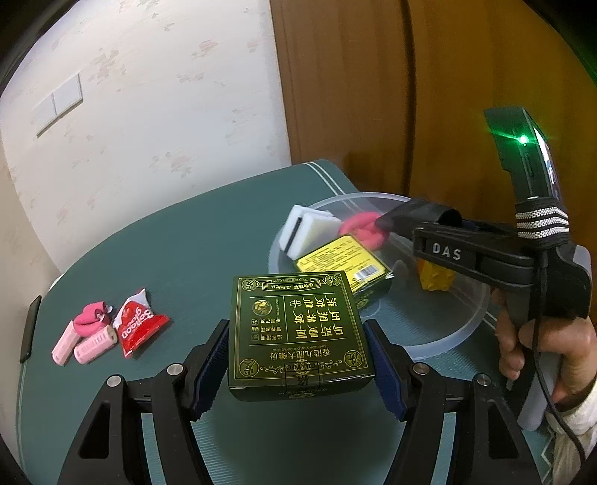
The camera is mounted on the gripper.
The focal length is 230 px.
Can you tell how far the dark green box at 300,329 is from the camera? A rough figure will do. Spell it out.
Ten centimetres.
